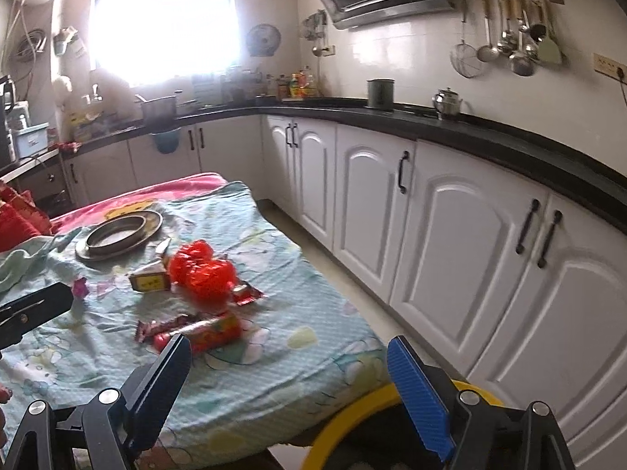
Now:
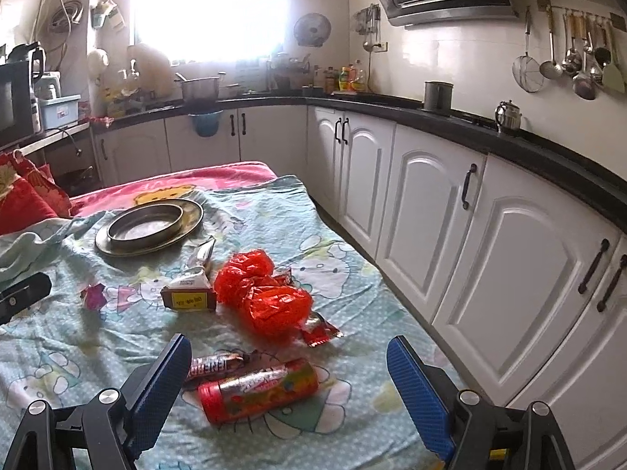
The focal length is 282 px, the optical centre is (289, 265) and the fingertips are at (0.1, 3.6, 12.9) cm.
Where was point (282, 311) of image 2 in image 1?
[212, 276]
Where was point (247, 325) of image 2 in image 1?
[193, 295]
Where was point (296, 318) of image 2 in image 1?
[223, 281]
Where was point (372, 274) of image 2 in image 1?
[295, 251]
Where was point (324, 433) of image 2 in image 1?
[247, 364]
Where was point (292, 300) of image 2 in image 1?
[218, 267]
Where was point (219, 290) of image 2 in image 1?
[172, 272]
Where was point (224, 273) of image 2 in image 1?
[175, 258]
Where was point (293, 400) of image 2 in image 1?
[223, 341]
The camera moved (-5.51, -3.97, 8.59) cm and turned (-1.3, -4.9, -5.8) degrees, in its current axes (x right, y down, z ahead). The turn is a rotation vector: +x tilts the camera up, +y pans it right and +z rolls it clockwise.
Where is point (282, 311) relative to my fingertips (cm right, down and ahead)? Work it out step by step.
Same point in image 1: (212, 276)
Lens distortion: small
With the camera's turn undone = (212, 276) rotated by (1.3, 4.9, 5.8) degrees = (237, 263)
Disparity in y = 263 - 311 = -48 px
Pixels from centre = 263 - 265 = -2 px
Depth = (focal length · move down - pixels from centre · move ahead) / disparity = (282 · (-3.97) - (-2) · 8.59) / (-48) = (-1119.54 - (-17.18)) / (-48) = -1102.36 / (-48) = 23.0 cm
Right of the camera = (x - centre x) · depth / focal length = (282 - 289) · 23.0 / 282 = -0.6 cm
Down from the camera = (y - centre y) · depth / focal length = (311 - 265) · 23.0 / 282 = 3.8 cm
Offset = (right, down, depth) - fingertips = (-0.6, 3.8, 23.0) - (0.1, 3.6, 12.9) = (-0.7, 0.2, 10.1) cm
Between the fingers? no
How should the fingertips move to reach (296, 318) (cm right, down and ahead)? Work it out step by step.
Same point in image 1: (223, 281)
Lens distortion: small
With the camera's turn undone = (223, 281) rotated by (1.3, 4.9, 5.8) degrees = (247, 269)
Disparity in x = 247 - 296 = -49 px
Pixels from centre = 247 - 289 = -42 px
Depth = (focal length · move right - pixels from centre · move ahead) / disparity = (282 · (-5.51) - (-42) · 8.59) / (-49) = (-1553.82 - (-360.78)) / (-49) = -1193.04 / (-49) = 24.3 cm
Right of the camera = (x - centre x) · depth / focal length = (296 - 289) · 24.3 / 282 = 0.6 cm
Down from the camera = (y - centre y) · depth / focal length = (318 - 265) · 24.3 / 282 = 4.6 cm
Offset = (right, down, depth) - fingertips = (0.6, 4.6, 24.3) - (0.1, 3.6, 12.9) = (0.5, 1.0, 11.4) cm
Between the fingers? no
